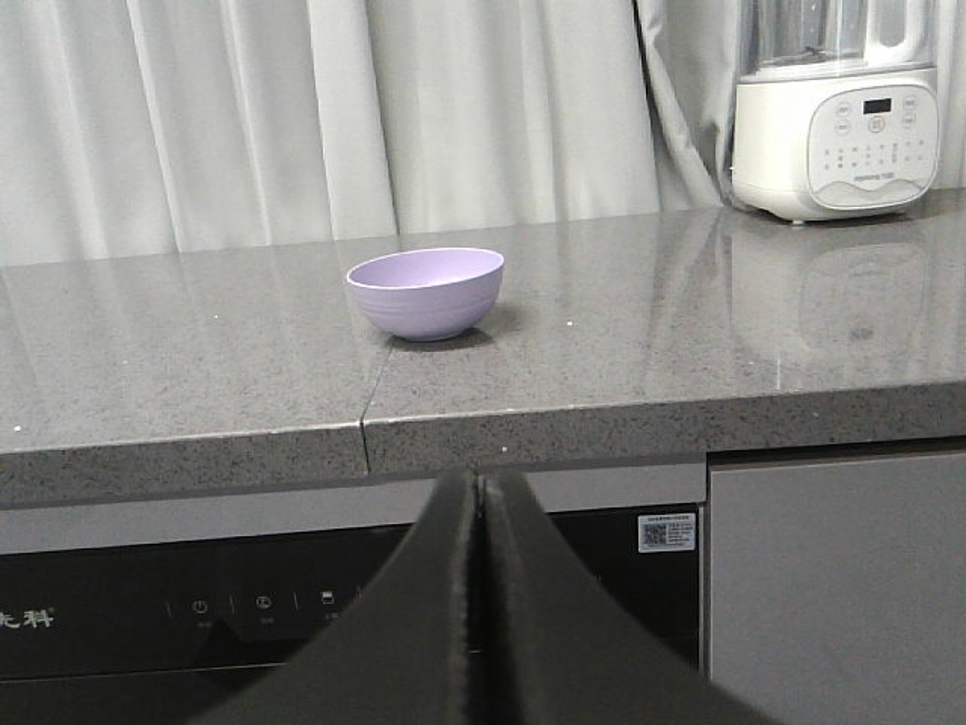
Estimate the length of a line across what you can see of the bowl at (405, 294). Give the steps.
Real size: about 11.5 cm
Edges: (353, 294), (497, 294)
Size in the image = 497 - 353 = 144 px
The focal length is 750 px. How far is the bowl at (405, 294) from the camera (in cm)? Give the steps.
Distance = focal length * real size / size in the image = 750 * 11.5 / 144 = 59.9 cm
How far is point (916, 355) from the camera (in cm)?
50.6
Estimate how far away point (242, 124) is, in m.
1.072
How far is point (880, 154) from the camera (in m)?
0.837
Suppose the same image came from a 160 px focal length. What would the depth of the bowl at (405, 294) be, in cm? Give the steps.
Distance = focal length * real size / size in the image = 160 * 11.5 / 144 = 12.8 cm
